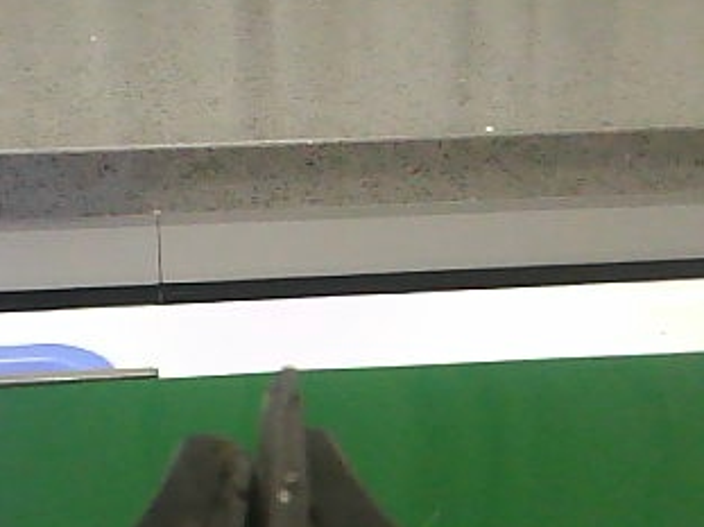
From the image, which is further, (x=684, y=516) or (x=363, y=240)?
(x=363, y=240)

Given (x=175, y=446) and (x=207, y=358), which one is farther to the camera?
(x=207, y=358)

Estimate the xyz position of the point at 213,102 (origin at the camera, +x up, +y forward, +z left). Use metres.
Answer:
(0.091, 0.626, 0.078)

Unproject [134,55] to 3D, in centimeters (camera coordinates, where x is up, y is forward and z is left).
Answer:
(13.2, 69.7, 13.8)

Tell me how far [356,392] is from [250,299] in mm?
210

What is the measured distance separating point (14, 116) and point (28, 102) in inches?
0.81

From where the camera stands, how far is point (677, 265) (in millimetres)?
667

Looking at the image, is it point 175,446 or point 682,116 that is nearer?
point 175,446

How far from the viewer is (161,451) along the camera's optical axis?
389 millimetres

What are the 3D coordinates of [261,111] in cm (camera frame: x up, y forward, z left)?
(8.5, 61.8, 5.0)

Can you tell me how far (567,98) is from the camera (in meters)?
0.65

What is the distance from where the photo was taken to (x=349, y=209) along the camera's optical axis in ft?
1.99

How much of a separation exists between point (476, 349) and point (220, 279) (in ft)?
0.47

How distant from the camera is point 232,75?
0.67 metres

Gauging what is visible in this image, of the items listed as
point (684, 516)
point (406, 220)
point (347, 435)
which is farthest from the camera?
point (406, 220)

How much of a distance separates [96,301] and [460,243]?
206 millimetres

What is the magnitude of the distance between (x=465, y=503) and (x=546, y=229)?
0.940 ft

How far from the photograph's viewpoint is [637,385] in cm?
43.8

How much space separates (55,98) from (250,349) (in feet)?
0.61

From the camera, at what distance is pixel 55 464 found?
37.9 centimetres

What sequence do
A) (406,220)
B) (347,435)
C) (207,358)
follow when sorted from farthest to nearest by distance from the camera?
1. (406,220)
2. (207,358)
3. (347,435)

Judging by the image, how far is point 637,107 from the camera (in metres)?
0.64

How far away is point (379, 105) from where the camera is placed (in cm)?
63.1
